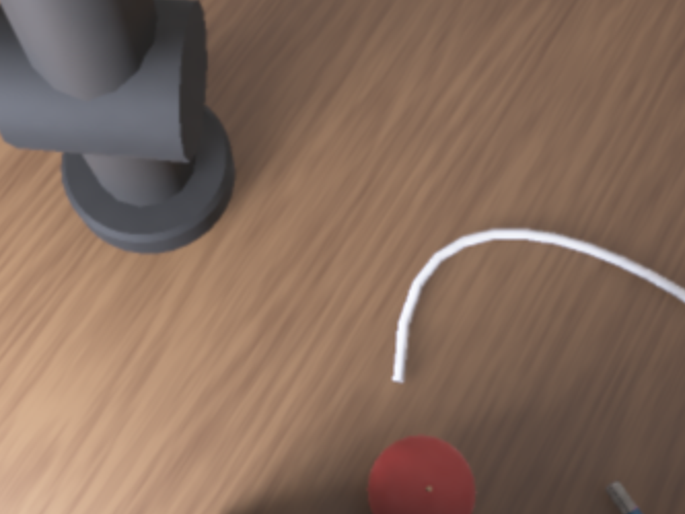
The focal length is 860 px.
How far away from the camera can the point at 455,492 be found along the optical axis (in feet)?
1.659

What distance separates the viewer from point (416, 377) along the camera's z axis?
0.581 m

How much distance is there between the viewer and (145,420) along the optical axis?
22.29 inches

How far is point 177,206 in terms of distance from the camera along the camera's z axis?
1.875 feet

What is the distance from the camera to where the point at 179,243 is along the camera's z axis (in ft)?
1.924

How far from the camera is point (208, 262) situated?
59.8cm

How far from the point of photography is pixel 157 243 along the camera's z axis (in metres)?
0.573

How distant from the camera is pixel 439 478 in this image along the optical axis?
1.657 feet

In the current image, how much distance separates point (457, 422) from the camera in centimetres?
57.4
